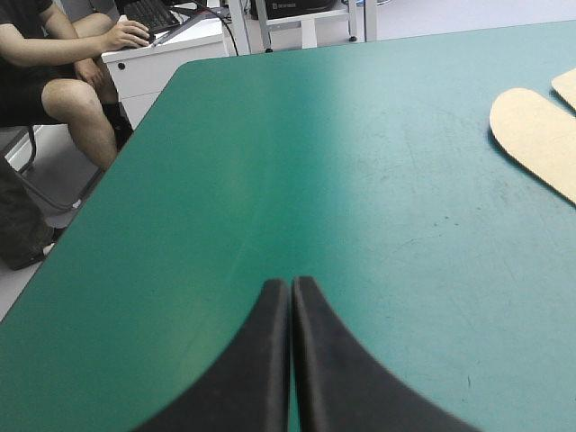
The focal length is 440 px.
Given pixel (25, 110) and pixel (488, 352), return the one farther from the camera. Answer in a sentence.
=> Checking pixel (25, 110) against pixel (488, 352), the farther from the camera turns out to be pixel (25, 110).
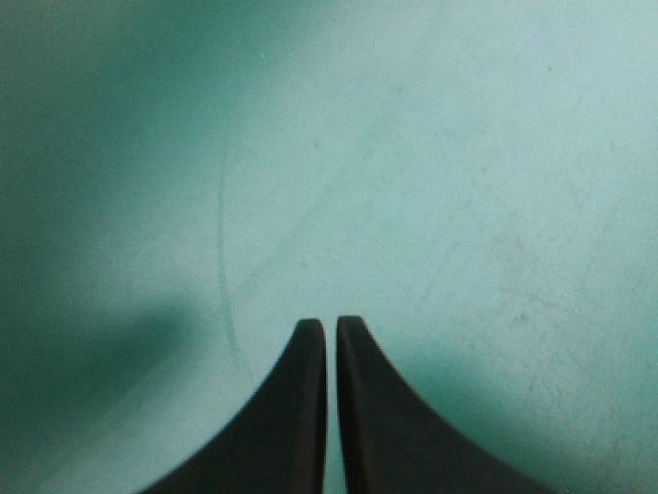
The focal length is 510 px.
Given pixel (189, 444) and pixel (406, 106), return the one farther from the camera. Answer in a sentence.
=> Checking pixel (189, 444) against pixel (406, 106), the farther from the camera turns out to be pixel (406, 106).
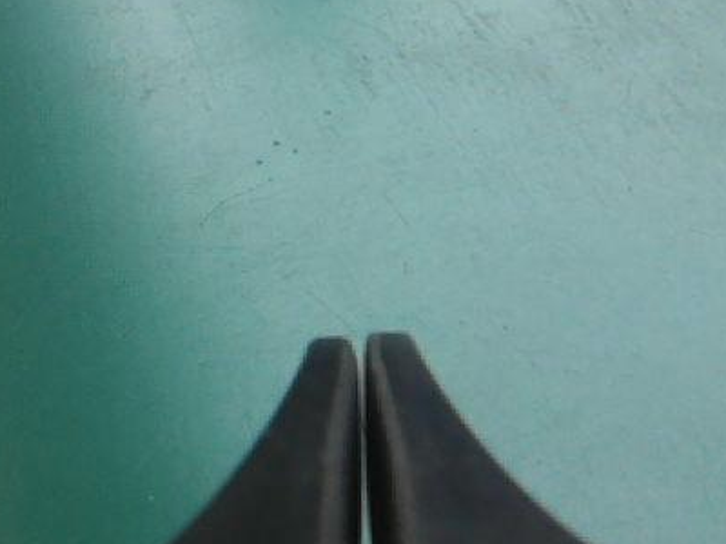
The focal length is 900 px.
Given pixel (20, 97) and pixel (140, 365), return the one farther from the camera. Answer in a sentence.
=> Checking pixel (20, 97) against pixel (140, 365), the farther from the camera turns out to be pixel (20, 97).
